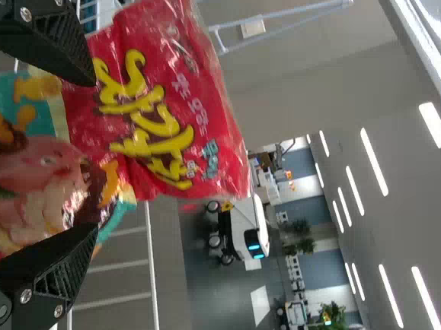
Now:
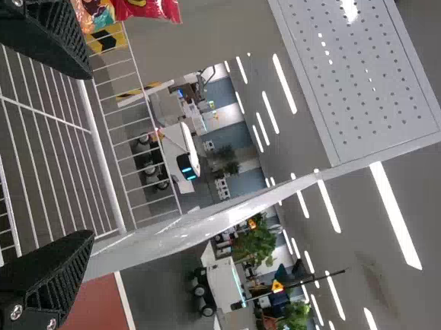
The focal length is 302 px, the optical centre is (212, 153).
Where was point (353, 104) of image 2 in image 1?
out of view
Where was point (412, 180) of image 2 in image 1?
out of view
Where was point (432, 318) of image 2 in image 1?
out of view
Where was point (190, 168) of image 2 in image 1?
[258, 246]
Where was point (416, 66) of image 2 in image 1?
out of view
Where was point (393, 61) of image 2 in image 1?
out of view
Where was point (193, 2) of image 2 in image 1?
[274, 71]
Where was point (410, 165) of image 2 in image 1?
out of view
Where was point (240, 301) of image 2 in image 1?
out of view
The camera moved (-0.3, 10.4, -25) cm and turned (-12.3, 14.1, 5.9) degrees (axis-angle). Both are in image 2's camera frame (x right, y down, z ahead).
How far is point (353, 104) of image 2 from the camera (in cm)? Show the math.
Match in image 1: out of view, so can't triangulate
Estimated depth ~ 47.0 cm
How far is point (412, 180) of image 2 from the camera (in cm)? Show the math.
Match in image 1: out of view, so can't triangulate
Estimated depth ~ 275.2 cm
